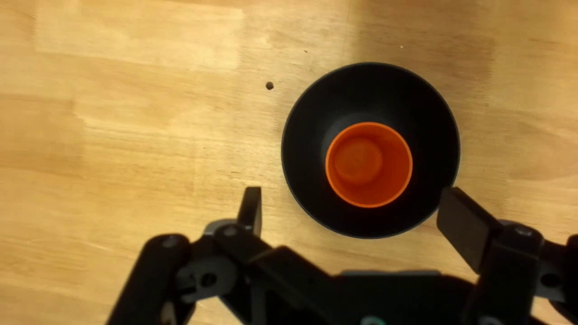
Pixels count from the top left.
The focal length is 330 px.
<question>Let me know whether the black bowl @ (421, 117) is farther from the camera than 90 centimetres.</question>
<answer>No.</answer>
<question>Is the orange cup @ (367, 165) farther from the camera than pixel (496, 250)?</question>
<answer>Yes.</answer>
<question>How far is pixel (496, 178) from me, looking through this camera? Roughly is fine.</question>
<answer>38 centimetres.</answer>
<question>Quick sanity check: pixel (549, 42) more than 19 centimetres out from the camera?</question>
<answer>Yes.</answer>
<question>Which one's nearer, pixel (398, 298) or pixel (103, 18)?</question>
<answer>Pixel (398, 298).</answer>
